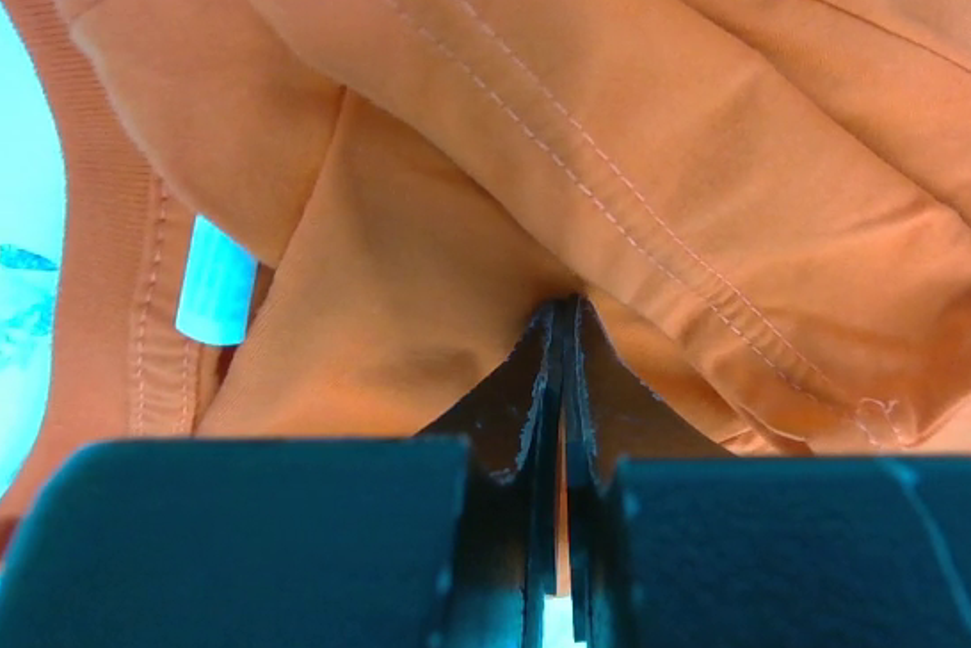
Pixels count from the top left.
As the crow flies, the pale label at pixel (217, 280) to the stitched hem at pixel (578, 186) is 6.7 cm.
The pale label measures 1.2 cm across.
